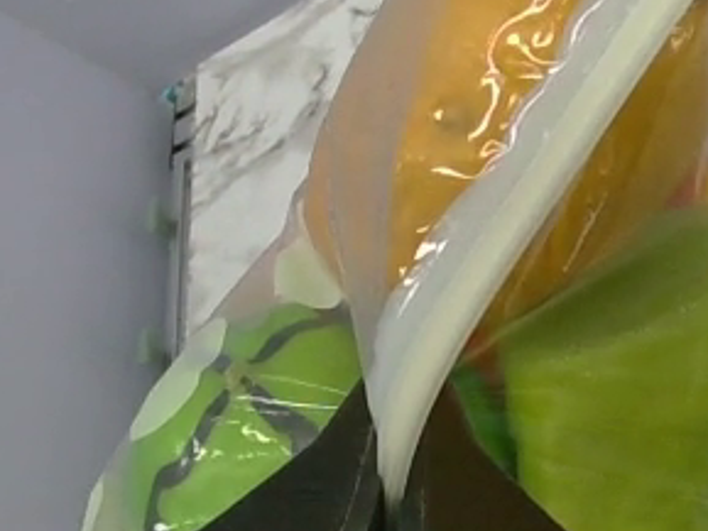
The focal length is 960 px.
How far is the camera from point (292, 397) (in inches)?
6.06

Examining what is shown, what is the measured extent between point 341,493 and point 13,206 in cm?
59.4

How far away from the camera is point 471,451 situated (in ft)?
0.340

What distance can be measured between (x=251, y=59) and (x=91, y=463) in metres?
0.291

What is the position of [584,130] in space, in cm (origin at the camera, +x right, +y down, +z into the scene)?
(2.6, -1.5, 10.8)

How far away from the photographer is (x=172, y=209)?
28.46 inches

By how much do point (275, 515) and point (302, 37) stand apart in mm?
594

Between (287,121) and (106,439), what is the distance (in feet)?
0.778

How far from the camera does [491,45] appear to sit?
0.435ft

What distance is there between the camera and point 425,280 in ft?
0.397

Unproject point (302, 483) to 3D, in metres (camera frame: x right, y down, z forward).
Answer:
(-0.005, 0.021, 0.096)

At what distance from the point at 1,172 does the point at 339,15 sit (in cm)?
24.1

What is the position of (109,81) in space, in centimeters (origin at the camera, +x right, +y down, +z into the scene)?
(-18.3, -13.9, 74.5)

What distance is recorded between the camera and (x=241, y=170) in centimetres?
65.2

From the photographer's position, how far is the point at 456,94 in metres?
0.134

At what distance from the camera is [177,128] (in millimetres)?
748

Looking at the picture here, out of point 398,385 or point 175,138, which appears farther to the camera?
point 175,138

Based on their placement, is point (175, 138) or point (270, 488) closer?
point (270, 488)

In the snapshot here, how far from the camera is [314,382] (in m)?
0.154

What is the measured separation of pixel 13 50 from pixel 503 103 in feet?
2.056
